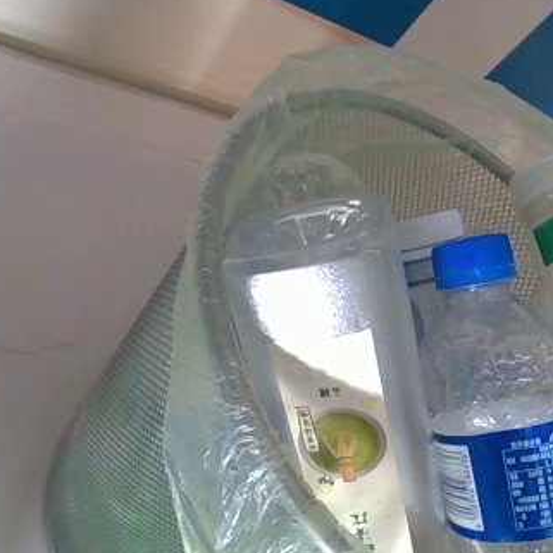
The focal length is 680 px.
(1) Splitting the photo down the middle, which half would be safe to throw away if the blue cap located at (481, 259) is needed, right or left?
Solution: Left.
(2) Could the gripper sweep through the whole left half of the photo and hit the blue-capped bottle located at (515, 483)?
Solution: No.
